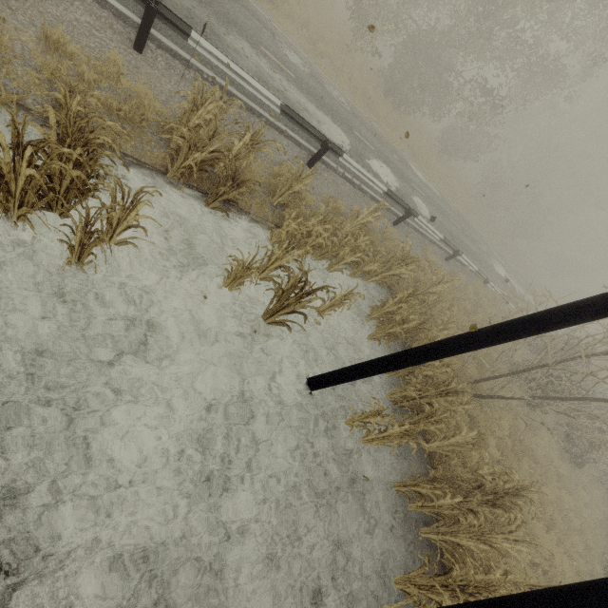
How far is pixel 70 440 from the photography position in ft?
11.7

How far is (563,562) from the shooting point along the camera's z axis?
373 inches

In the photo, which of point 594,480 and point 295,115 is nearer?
point 295,115

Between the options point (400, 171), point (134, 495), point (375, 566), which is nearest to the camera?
point (134, 495)

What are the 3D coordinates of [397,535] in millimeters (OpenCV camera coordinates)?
(1887, 4664, 6129)

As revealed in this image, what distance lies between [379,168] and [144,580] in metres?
15.1

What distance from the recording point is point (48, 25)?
5234 mm

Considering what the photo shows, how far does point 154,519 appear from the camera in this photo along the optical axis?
3.74 metres

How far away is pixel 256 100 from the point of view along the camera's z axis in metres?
8.86

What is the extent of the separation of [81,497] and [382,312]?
23.2 feet

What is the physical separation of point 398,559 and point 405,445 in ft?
7.47

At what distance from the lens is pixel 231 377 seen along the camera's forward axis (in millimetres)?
5242

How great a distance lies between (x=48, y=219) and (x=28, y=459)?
3193 mm

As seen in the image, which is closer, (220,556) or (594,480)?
(220,556)

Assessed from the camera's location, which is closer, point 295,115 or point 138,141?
point 138,141

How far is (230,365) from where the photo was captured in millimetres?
5332

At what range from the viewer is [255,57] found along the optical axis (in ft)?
32.1

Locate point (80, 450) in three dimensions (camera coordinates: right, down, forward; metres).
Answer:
(-2.63, 1.72, 3.57)

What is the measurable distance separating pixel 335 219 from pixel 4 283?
5.53 meters

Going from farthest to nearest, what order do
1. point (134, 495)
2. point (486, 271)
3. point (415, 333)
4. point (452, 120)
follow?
point (452, 120)
point (486, 271)
point (415, 333)
point (134, 495)

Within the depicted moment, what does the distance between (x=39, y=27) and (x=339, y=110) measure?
11132 millimetres

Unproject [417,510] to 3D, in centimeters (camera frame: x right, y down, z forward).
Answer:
(236, 430, 633)
